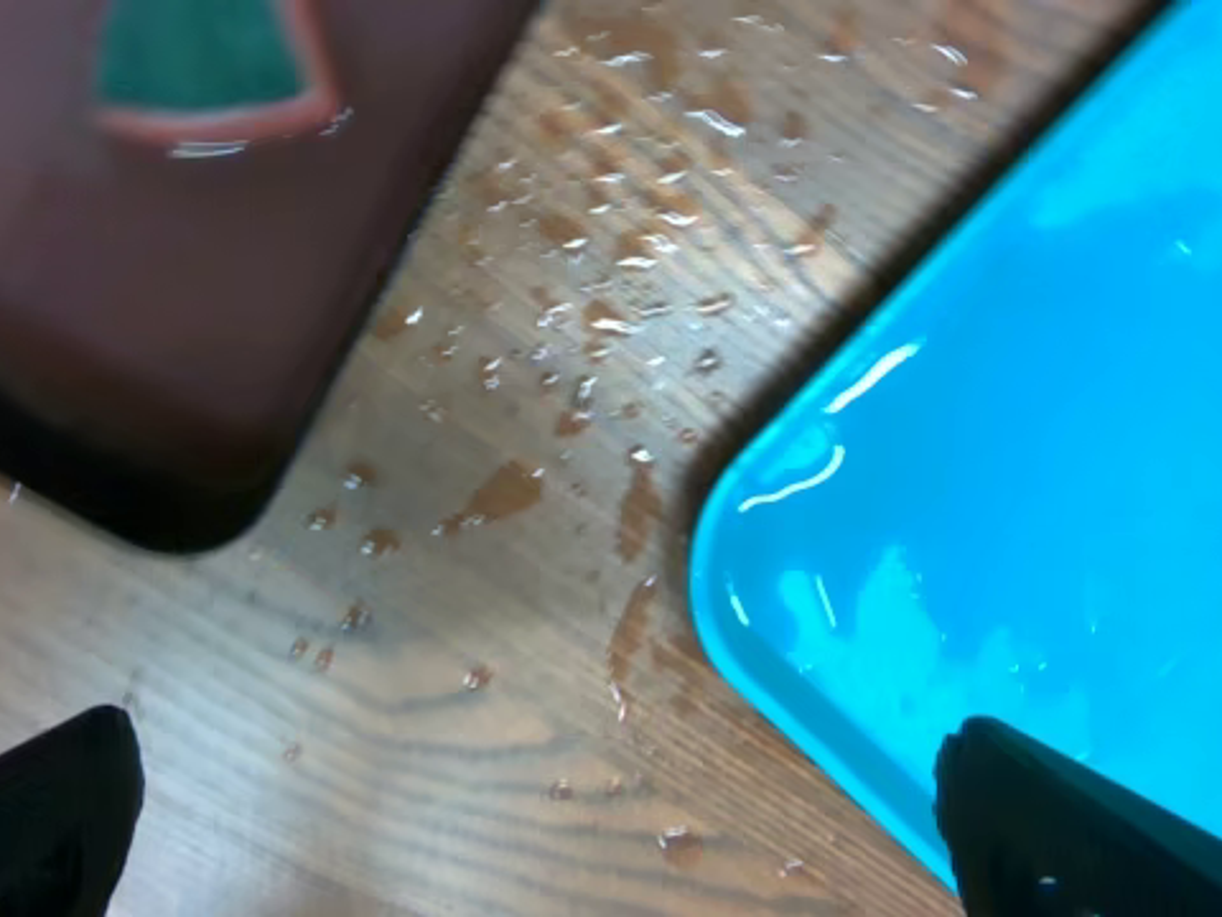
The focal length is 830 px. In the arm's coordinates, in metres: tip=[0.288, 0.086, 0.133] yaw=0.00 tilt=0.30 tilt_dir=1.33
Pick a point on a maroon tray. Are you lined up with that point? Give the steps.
Maroon tray: at (85, 296)
Spot straight below the gripper: (502, 496)
Gap right in the image ~ -0.109 m
Gap up in the image ~ 0.054 m
Image right, in the arm's axes = (cos(yaw), sin(yaw)) = (cos(0.00), sin(0.00)) = (1.000, 0.000)
Image up, in the arm's axes = (-sin(yaw), cos(yaw)) = (0.000, 1.000)
Move = gap right * image right + gap up * image up = -0.109 * (1.000, 0.000) + 0.054 * (0.000, 1.000) = (-0.109, 0.054) m
Target = tip + move = (0.288, 0.086) + (-0.109, 0.054) = (0.179, 0.140) m
Length of the move = sqrt((-0.109)**2 + 0.054**2) = 0.122 m
Lined up (within 0.02 m)? 0.122 >= 0.02, so no
